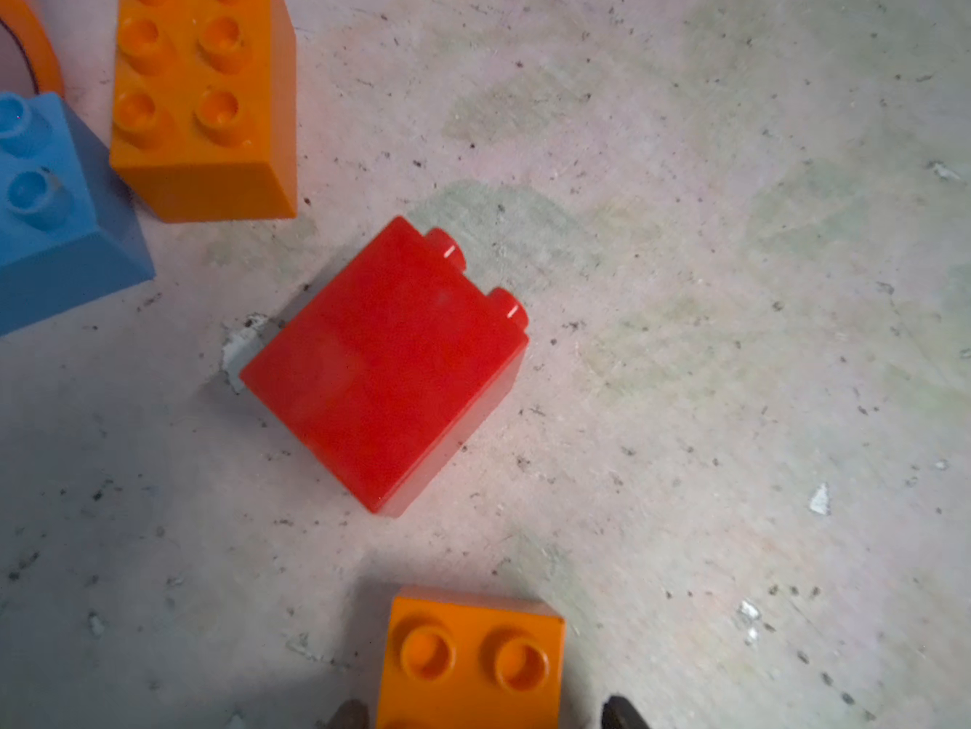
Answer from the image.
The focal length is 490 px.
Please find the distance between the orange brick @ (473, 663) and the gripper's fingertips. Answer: Around 0.019 m
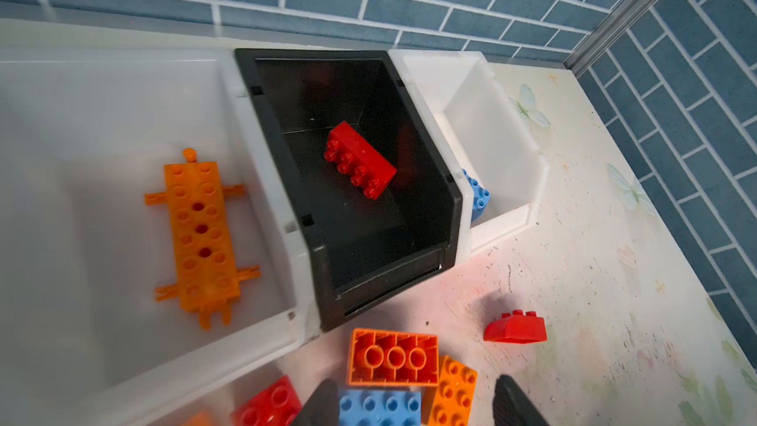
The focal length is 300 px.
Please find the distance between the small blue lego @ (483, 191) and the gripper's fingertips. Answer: Around 0.244 m
